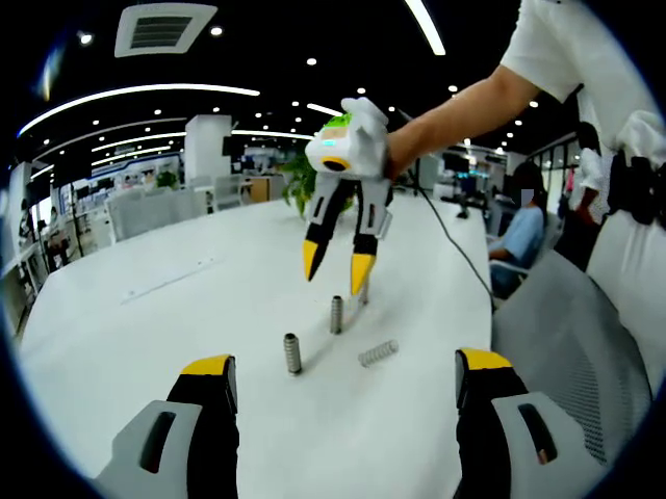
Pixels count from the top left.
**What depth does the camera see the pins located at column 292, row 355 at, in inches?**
The camera is 8.2 in from the pins located at column 292, row 355.

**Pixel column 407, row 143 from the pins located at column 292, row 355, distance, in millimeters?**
~278 mm

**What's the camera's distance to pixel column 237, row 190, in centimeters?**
Pixel column 237, row 190 sits about 284.9 cm away.

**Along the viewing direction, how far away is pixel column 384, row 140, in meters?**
Estimated at 0.196 m.

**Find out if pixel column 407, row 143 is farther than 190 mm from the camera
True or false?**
true

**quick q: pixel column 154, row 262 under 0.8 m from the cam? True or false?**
true

